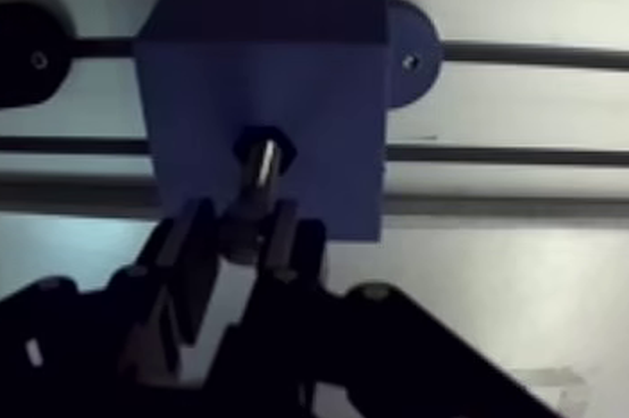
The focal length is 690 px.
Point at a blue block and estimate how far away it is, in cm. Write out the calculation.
Position in the image: (263, 50)
Edge pixels: (142, 100), (386, 100)
Size in the image = 386 - 142 = 244 px
Real size ≈ 7.3 cm
Depth = focal length * real size / size in the image = 690 * 7.3 / 244 = 20.6 cm
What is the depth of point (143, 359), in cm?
11.6
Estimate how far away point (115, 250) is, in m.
0.318
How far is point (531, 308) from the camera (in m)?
0.340
